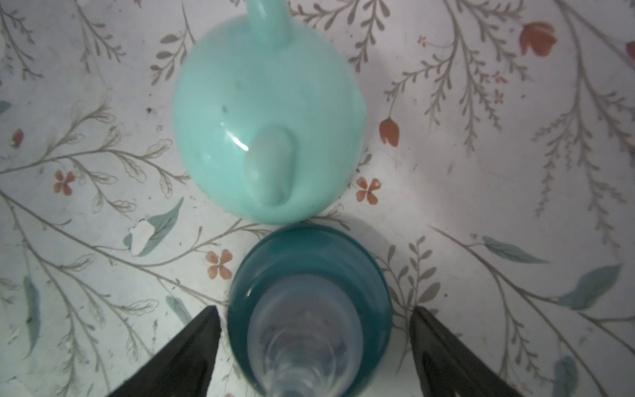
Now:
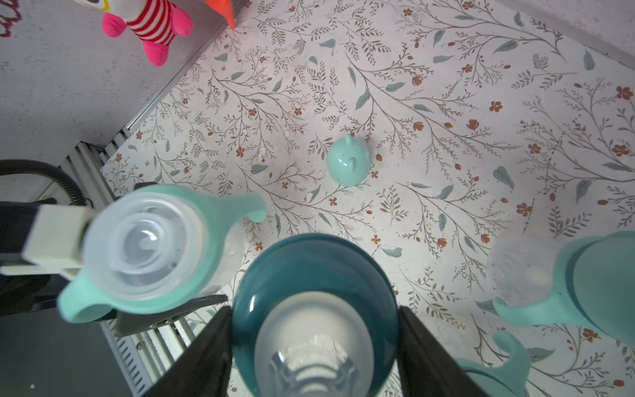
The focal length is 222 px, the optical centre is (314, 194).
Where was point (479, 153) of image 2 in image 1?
out of view
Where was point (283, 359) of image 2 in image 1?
moved
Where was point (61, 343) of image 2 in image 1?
out of view
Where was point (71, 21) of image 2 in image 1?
out of view
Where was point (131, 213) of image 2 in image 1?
out of view
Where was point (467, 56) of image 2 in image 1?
out of view
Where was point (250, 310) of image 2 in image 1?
moved
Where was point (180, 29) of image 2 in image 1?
out of view
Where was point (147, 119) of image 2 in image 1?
out of view
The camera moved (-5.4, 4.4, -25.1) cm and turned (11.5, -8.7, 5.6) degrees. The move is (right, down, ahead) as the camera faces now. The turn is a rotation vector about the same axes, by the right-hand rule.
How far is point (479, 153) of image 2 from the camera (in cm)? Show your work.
Same point in image 1: out of view, so can't triangulate
Estimated depth ~ 31.8 cm
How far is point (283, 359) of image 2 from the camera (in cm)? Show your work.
Same point in image 1: it moved, so can't triangulate
Estimated depth ~ 7.0 cm
